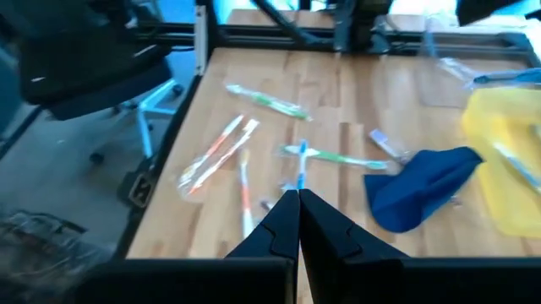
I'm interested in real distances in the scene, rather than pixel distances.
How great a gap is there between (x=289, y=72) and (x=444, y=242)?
1.470ft

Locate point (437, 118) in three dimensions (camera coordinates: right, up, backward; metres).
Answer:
(0.316, 0.065, -0.534)

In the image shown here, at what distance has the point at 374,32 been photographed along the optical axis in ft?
2.15

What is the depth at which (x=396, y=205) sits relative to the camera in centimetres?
42.4

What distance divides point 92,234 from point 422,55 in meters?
1.52

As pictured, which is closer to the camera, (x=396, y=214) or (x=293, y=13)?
(x=396, y=214)

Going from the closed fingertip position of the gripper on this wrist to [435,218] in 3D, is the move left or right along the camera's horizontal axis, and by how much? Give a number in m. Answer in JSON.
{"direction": "right", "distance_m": 0.238}

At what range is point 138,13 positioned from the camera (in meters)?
0.72

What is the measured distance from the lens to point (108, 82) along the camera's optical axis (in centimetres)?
108.5

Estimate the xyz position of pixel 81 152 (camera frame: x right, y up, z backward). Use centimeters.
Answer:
(-113.4, -0.4, -158.2)

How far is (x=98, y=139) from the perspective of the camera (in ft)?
5.33

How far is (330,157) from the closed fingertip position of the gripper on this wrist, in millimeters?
392

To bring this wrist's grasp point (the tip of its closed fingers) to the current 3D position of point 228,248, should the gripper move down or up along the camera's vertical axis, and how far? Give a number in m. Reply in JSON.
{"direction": "down", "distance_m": 0.128}

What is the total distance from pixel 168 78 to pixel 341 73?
2.805 ft

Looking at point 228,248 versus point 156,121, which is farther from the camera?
point 156,121

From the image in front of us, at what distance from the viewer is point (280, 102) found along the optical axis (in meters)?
0.58

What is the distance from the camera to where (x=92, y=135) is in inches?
64.80

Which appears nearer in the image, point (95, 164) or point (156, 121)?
point (95, 164)

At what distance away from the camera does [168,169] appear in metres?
0.50

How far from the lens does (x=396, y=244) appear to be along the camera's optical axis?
0.41 m

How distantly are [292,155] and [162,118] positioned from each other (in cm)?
126.9

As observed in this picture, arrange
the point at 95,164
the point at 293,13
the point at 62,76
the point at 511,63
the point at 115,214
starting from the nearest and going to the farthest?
1. the point at 511,63
2. the point at 293,13
3. the point at 62,76
4. the point at 115,214
5. the point at 95,164

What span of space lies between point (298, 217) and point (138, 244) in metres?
0.43

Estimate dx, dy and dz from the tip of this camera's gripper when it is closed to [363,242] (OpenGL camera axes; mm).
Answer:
(10, -3, 46)

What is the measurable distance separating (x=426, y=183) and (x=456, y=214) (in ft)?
0.23

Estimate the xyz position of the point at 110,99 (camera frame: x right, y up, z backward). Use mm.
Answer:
(-693, 220, -1136)

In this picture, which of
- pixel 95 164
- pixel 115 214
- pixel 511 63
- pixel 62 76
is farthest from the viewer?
pixel 95 164
